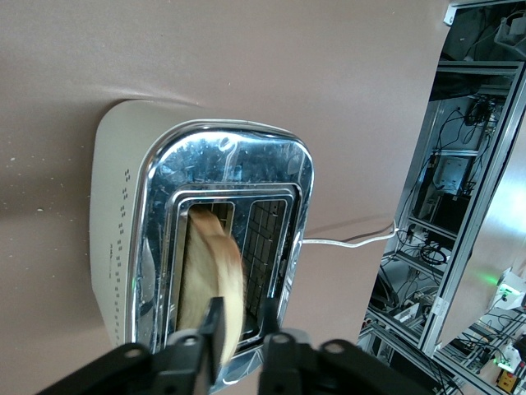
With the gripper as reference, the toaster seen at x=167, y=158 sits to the left.
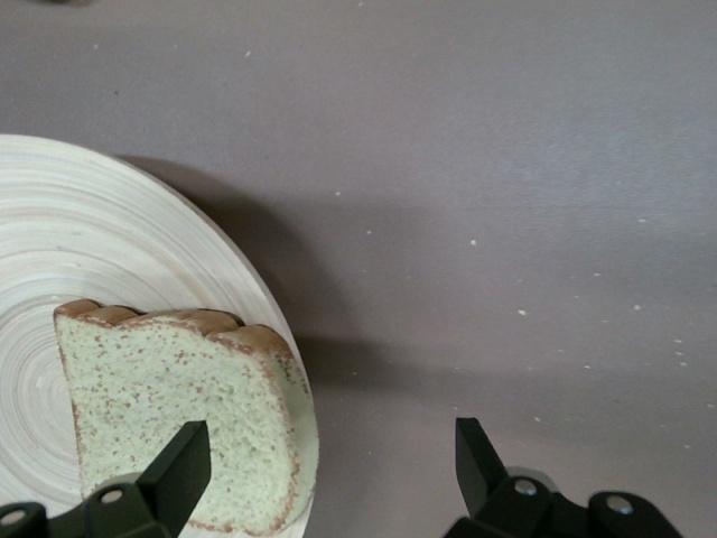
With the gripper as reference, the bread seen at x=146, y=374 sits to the left.
